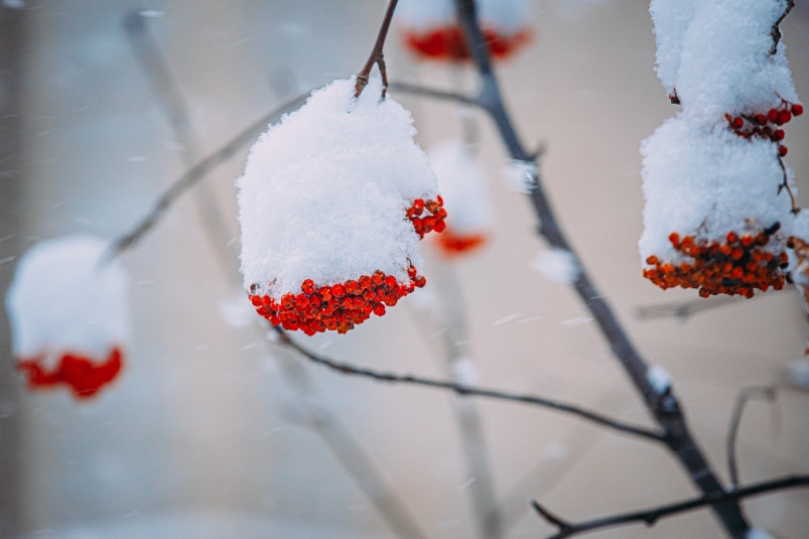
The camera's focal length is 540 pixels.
Please identify which of the snow-covered rowan bunch at [335, 212] and the dark brown branch at [463, 390] is nearest the camera. Use a full sentence.
=> Of the snow-covered rowan bunch at [335, 212] and the dark brown branch at [463, 390], the camera is closer to the snow-covered rowan bunch.
How far does the dark brown branch at [463, 390] extend at its longest? (Unit: inches) Use a full sentence.
=> The span of the dark brown branch at [463, 390] along its longest direction is 9.6 inches.
Check whether the width of the snow-covered rowan bunch at [335, 212] is under 2 inches. (Y/N)
=> N.
Distance of the dark brown branch at [463, 390] relative to the snow-covered rowan bunch at [335, 212]? (Unit: inches) Use a full sentence.
=> The direct distance between the snow-covered rowan bunch at [335, 212] and the dark brown branch at [463, 390] works out to 5.7 inches.
